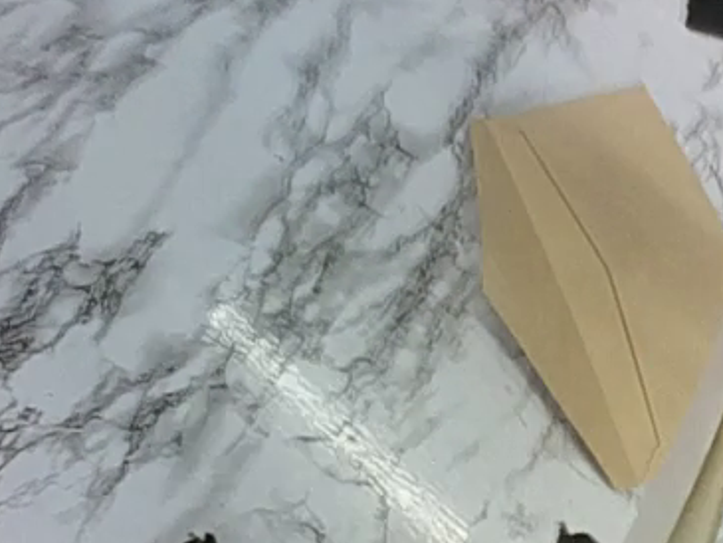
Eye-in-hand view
Q: How far off is the surface at (565, 234) from the surface at (46, 106)? [millimetres] Reply in plain English.
A: A straight line from the surface at (46, 106) to the surface at (565, 234) would be 333 millimeters long.
Q: What's the distance from my viewpoint to the surface at (70, 246)? [millimetres] Reply in plain English.
A: The surface at (70, 246) has a depth from the camera of 358 millimeters.
Q: Report the point-to-point distance between the surface at (64, 296) and the surface at (270, 203). [millimetres] Reply in plain English.
A: The surface at (270, 203) lies at a distance from the surface at (64, 296) of about 127 millimeters.
